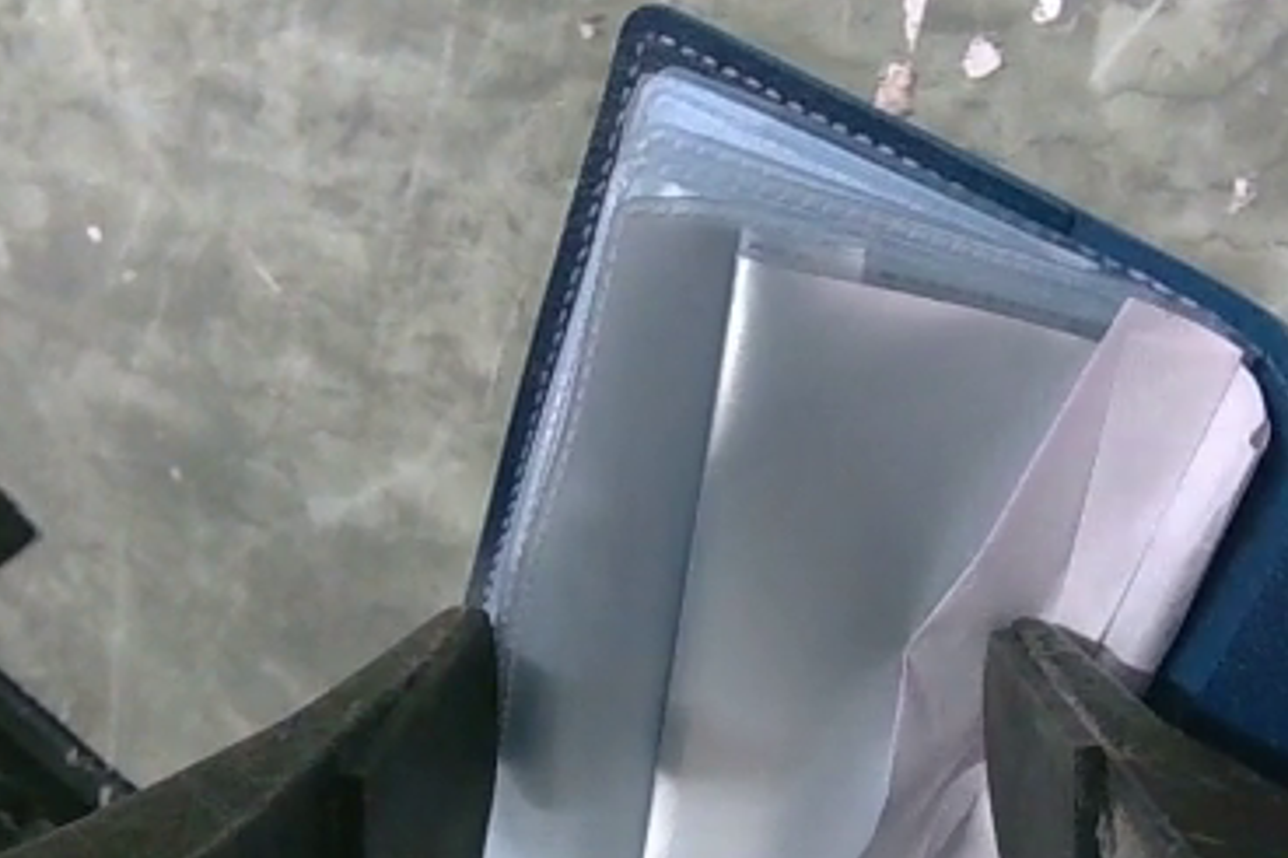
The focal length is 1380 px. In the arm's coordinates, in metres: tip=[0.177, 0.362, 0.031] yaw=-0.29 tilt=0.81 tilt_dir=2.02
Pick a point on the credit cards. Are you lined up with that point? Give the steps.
Credit cards: pixel (831, 593)
Spot straight below the gripper: (774, 632)
Error right in the picture ≈ 0.009 m
Error up in the picture ≈ 0.008 m
Picture right, in the arm's axes = (cos(yaw), sin(yaw)) = (cos(-0.29), sin(-0.29)) = (0.958, -0.286)
Picture up, in the arm's axes = (-sin(yaw), cos(yaw)) = (0.286, 0.958)
Move = error right × picture right + error up × picture up = 0.009 × (0.958, -0.286) + 0.008 × (0.286, 0.958) = (0.011, 0.005) m
Target = tip + move = (0.177, 0.362) + (0.011, 0.005) = (0.188, 0.367) m
Distance to move = √(0.011² + 0.005²) = 0.012 m
Lined up (within 0.02 m)? 0.012 < 0.02, so yes
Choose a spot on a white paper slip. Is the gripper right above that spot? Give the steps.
White paper slip: pixel (1146, 467)
Spot straight below the gripper: (774, 632)
Error right in the picture ≈ 0.035 m
Error up in the picture ≈ 0.022 m
Picture right, in the arm's axes = (cos(yaw), sin(yaw)) = (cos(-0.29), sin(-0.29)) = (0.958, -0.286)
Picture up, in the arm's axes = (-sin(yaw), cos(yaw)) = (0.286, 0.958)
Move = error right × picture right + error up × picture up = 0.035 × (0.958, -0.286) + 0.022 × (0.286, 0.958) = (0.040, 0.011) m
Target = tip + move = (0.177, 0.362) + (0.040, 0.011) = (0.217, 0.373) m
Distance to move = √(0.040² + 0.011²) = 0.041 m
Lined up (within 0.02 m)? 0.041 ≥ 0.02, so no
